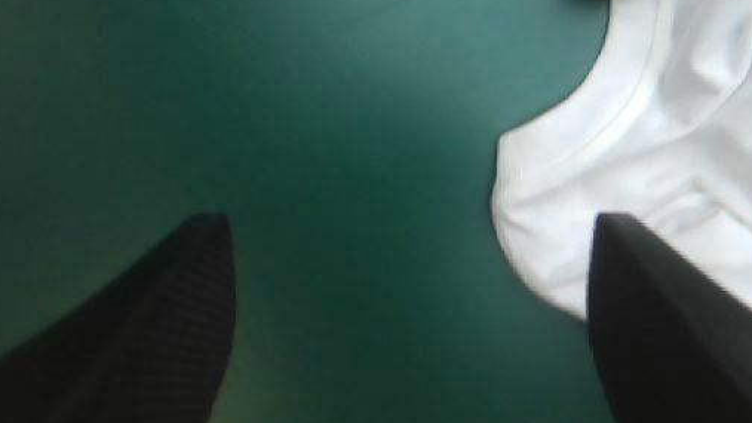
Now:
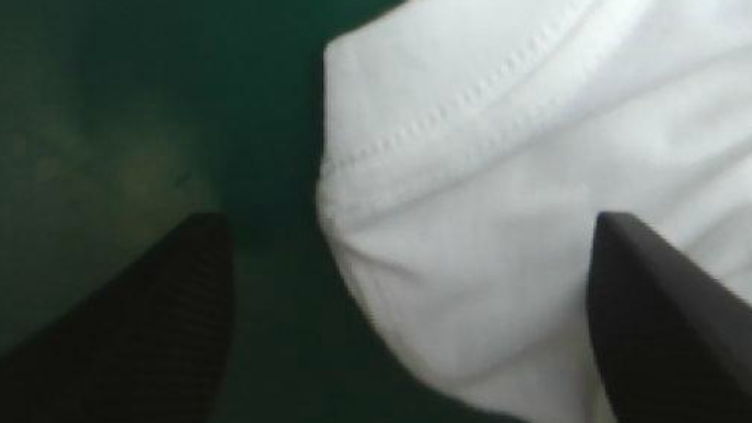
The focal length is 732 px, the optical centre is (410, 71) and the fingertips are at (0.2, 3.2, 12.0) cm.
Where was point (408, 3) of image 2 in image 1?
[533, 120]
